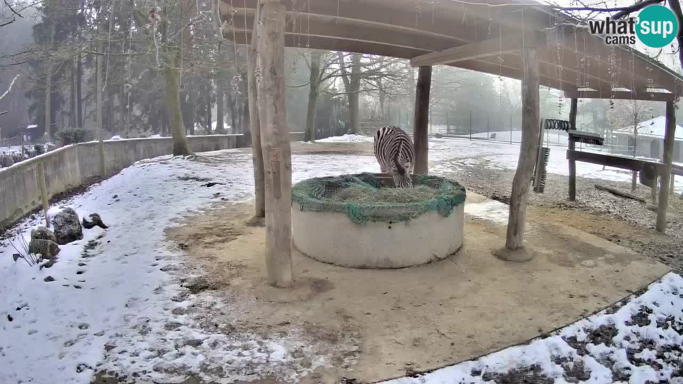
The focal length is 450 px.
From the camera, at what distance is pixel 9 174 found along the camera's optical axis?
808cm

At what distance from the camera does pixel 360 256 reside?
5.60m

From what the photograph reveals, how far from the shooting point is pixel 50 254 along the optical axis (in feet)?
19.4

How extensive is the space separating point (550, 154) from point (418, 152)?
1519cm

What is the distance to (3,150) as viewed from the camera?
16.1 m

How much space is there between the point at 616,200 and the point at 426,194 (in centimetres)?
726

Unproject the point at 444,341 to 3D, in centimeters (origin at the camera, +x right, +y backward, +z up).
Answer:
(88, -386, -127)

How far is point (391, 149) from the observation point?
8.34 meters

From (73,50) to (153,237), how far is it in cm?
925

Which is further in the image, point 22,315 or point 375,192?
point 375,192

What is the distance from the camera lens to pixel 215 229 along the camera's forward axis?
7.55 m

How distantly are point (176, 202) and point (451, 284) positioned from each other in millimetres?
6628

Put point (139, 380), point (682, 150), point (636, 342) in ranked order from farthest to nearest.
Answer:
1. point (682, 150)
2. point (636, 342)
3. point (139, 380)

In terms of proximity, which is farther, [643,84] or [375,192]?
[643,84]

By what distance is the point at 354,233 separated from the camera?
219 inches

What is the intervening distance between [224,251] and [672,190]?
1276 centimetres

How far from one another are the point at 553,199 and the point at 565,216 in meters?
2.16

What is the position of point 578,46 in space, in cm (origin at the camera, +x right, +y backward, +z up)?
(325, -618, 199)

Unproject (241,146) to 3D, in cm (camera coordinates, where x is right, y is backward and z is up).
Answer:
(-497, -2255, 225)

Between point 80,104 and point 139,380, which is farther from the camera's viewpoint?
point 80,104

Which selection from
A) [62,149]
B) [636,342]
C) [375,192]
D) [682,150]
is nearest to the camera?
[636,342]

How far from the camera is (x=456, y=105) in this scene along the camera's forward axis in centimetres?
4050

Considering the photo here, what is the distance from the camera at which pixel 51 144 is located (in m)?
16.3
